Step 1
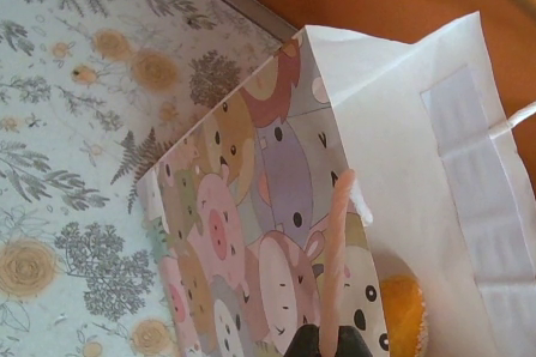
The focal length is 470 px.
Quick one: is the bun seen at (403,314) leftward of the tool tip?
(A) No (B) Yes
A
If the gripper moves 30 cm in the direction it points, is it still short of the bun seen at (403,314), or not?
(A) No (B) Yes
A
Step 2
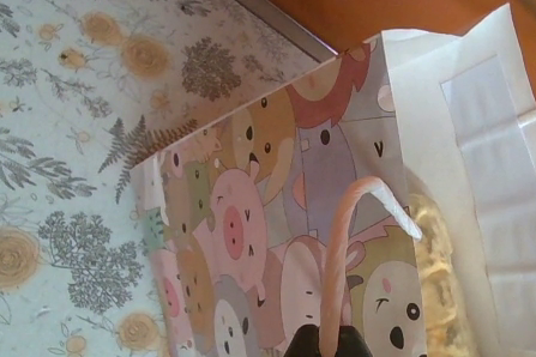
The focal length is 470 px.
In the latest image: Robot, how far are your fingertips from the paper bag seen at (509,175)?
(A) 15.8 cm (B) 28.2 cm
A
